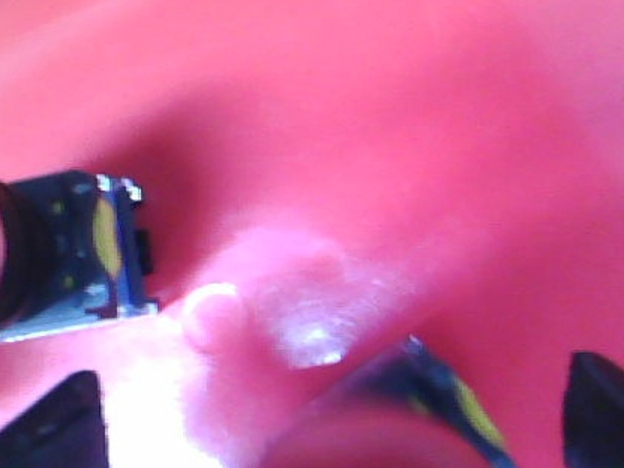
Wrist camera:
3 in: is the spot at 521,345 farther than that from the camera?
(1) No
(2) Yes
(2) Yes
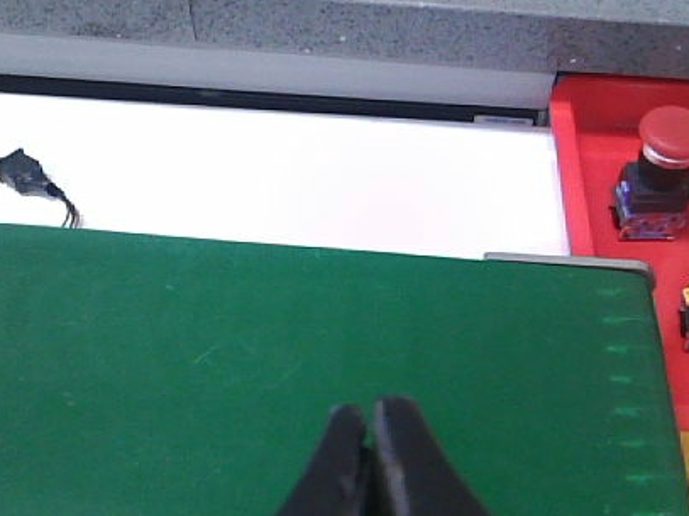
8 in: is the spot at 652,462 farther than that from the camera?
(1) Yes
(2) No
(1) Yes
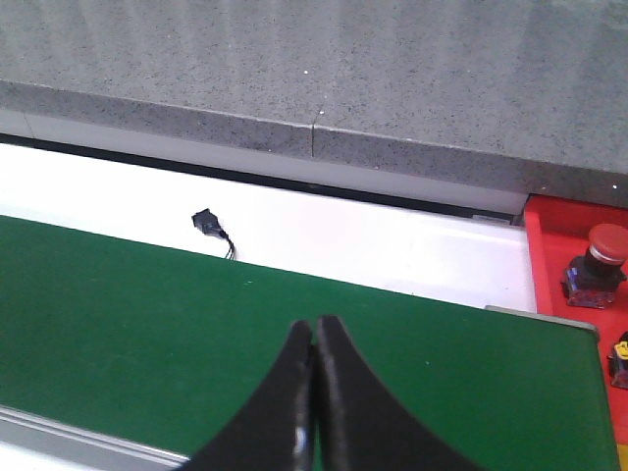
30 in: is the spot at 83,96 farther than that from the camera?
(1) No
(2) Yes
(1) No
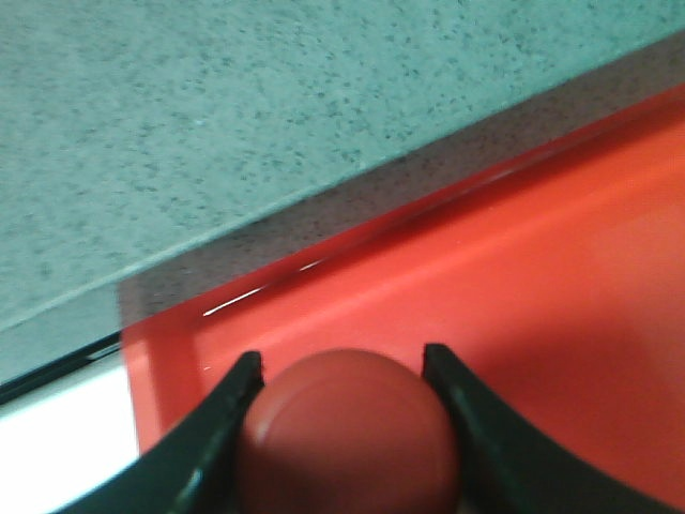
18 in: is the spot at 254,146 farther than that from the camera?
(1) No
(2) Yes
(1) No
